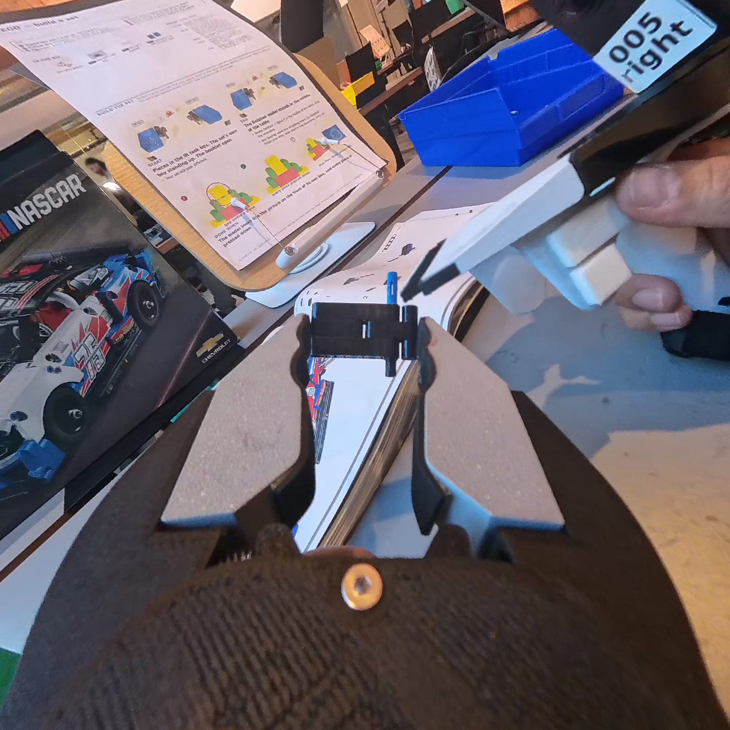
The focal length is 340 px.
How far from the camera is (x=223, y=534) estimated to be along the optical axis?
62 mm

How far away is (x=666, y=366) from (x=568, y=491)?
17.6cm

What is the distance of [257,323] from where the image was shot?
1.618ft

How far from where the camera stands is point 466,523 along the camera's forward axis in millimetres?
67

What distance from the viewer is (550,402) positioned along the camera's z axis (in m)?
0.20

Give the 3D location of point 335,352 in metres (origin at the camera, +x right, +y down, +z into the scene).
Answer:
(-0.013, -0.006, 0.145)

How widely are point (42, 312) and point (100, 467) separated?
185mm

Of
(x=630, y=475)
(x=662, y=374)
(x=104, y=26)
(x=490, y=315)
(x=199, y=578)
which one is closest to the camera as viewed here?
(x=199, y=578)

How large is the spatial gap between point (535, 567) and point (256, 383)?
0.07 metres

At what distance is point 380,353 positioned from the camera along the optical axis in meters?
0.14

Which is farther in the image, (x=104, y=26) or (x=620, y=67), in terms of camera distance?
(x=104, y=26)

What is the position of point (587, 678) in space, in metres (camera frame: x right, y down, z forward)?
(0.027, 0.038, 0.043)

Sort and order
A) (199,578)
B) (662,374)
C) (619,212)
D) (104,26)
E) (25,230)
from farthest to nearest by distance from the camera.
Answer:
(104,26), (25,230), (662,374), (619,212), (199,578)

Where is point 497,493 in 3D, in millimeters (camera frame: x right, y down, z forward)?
(26, 25, 68)

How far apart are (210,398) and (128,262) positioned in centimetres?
38.6

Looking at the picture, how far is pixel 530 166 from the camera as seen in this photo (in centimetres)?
44.0

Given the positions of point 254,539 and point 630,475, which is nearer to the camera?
point 254,539

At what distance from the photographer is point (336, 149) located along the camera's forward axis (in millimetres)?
471

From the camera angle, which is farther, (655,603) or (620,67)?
(620,67)

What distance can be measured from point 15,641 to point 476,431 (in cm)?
40.7

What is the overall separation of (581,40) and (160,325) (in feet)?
1.50

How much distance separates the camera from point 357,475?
0.20 meters

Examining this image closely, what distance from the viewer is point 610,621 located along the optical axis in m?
0.05
